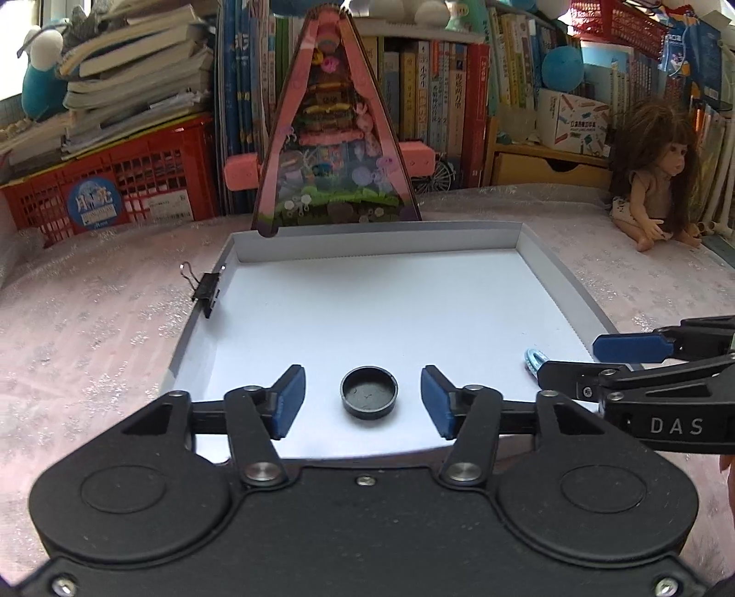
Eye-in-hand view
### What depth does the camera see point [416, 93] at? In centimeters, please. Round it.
Maybe 42 cm.

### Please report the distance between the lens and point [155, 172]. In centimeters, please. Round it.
It's roughly 36 cm from the lens.

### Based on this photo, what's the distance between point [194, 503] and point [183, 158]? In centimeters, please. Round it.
I get 41 cm.

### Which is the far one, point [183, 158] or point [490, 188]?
It's point [490, 188].

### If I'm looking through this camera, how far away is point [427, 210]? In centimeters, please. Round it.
Approximately 42 cm.

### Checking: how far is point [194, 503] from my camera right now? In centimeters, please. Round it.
The camera is 5 cm from point [194, 503].

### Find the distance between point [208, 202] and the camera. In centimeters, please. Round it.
Looks like 39 cm.

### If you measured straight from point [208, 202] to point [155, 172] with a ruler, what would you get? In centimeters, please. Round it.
9 cm

